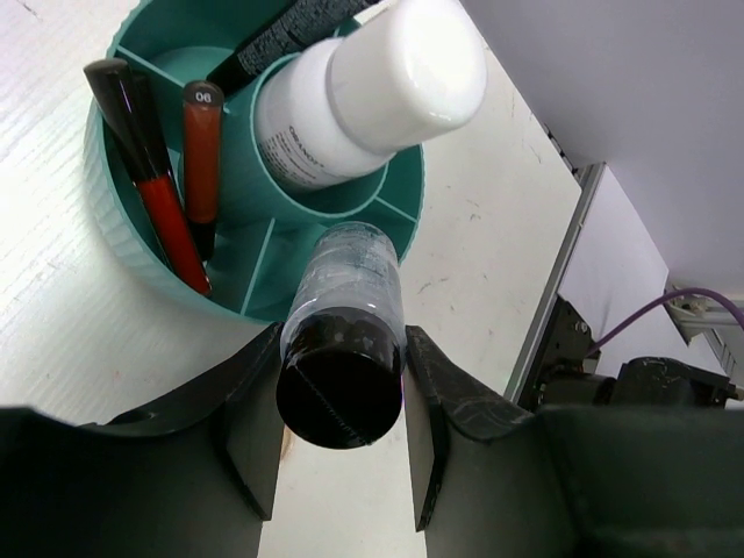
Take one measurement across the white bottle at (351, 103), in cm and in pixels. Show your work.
Physical size ≈ 7.9 cm
Edge pixels: (261, 149), (481, 38)
Size in the image = √((481 - 261)² + (149 - 38)²) = 246 px
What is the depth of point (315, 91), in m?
0.131
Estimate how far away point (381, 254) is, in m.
0.168
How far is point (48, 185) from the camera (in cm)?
21.9
